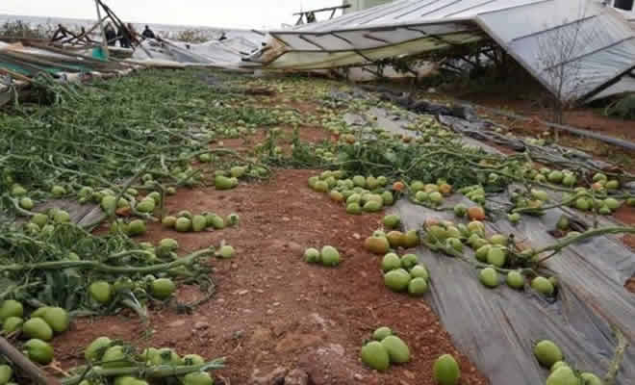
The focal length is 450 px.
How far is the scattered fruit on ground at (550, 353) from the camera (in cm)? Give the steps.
Edge pixels: (539, 340), (553, 365)
Actual span ≈ 10.3 cm
Apparent span = √((553 − 539)² + (365 − 340)²) = 29 px
Distance from the camera = focal length × actual span ÷ apparent span = 450 × 10.3 ÷ 29 = 159.8 cm
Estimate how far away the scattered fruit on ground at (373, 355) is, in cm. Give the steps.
Edge pixels: (375, 340), (375, 369)
Actual span ≈ 10.0 cm
Apparent span = 369 − 340 = 29 px
Distance from the camera = focal length × actual span ÷ apparent span = 450 × 10.0 ÷ 29 = 155.2 cm
